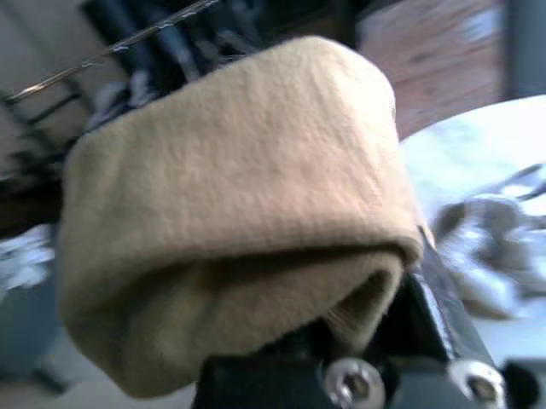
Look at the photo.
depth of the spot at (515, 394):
66mm
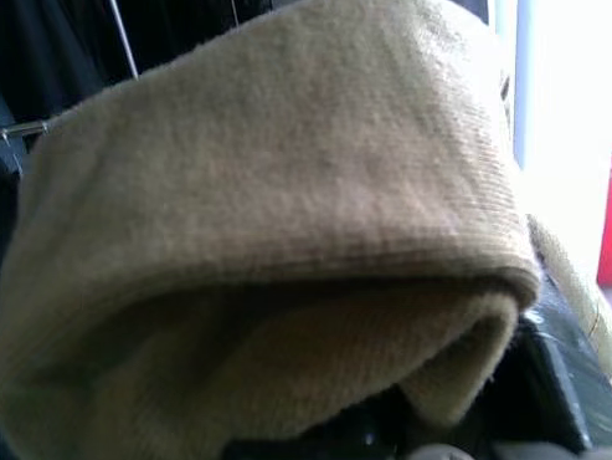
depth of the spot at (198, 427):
64mm
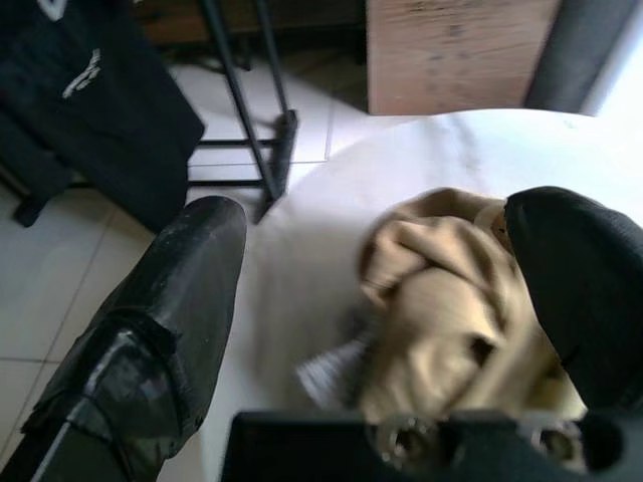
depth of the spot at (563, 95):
943mm
